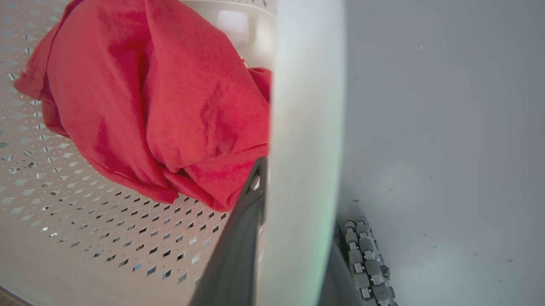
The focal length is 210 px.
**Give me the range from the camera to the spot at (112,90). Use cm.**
That's 15.0 cm.

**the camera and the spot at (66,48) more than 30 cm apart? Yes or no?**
no

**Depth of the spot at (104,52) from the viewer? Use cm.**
It's 14.3 cm away.

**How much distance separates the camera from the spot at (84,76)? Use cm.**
15.2 cm from the camera.

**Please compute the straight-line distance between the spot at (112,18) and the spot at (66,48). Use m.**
0.043 m or so.

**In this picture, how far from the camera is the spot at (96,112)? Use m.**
The camera is 0.160 m from the spot at (96,112).

